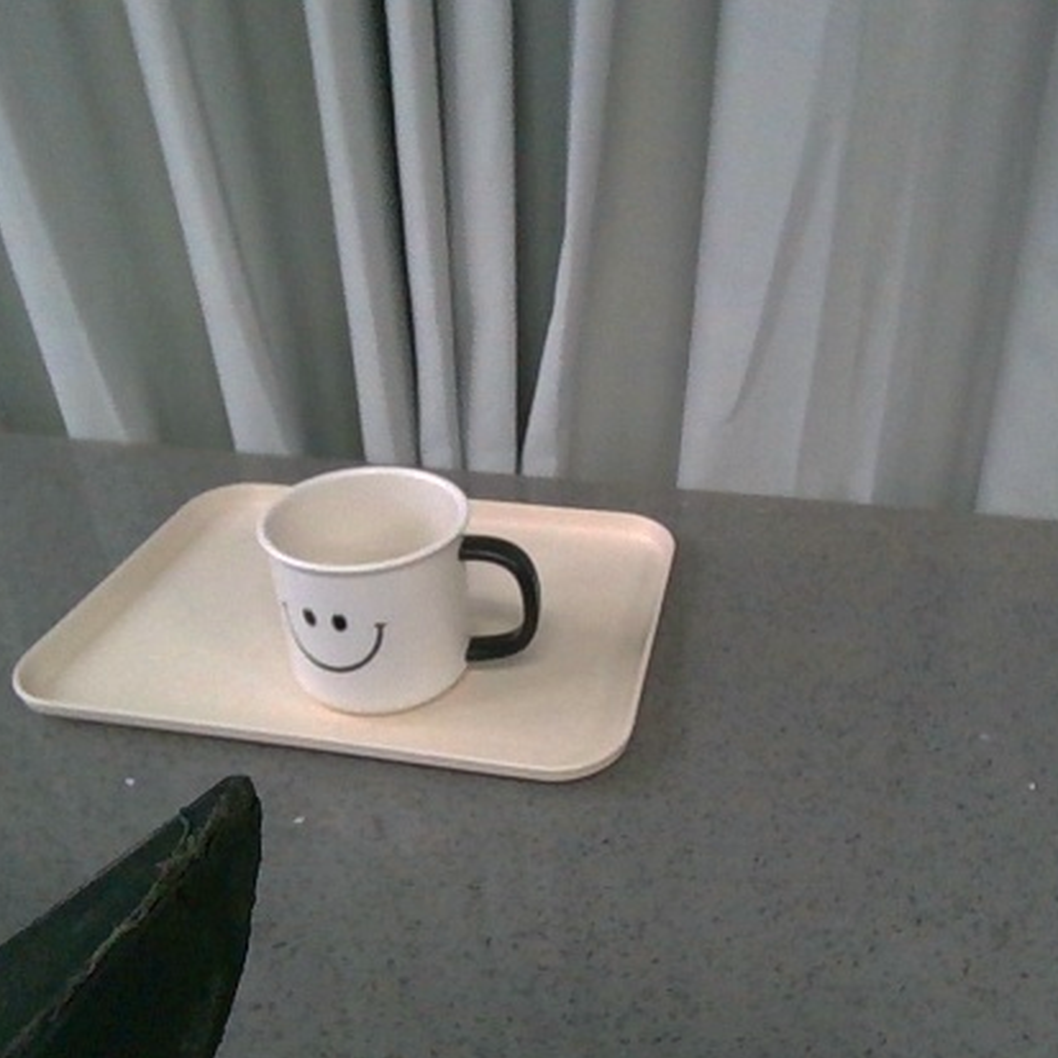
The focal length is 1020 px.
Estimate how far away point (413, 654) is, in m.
0.463
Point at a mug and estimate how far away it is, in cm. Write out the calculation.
Position in the image: (372, 590)
Edges: (280, 612), (523, 552)
Span in pixels = √((523 - 280)² + (612 - 552)²) = 250 px
Physical span ≈ 11.1 cm
Distance = focal length · physical span / span in pixels = 1020 · 11.1 / 250 = 45.3 cm
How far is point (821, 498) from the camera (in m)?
0.674
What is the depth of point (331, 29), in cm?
54.8
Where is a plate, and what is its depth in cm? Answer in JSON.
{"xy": [142, 634], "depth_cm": 53.8}
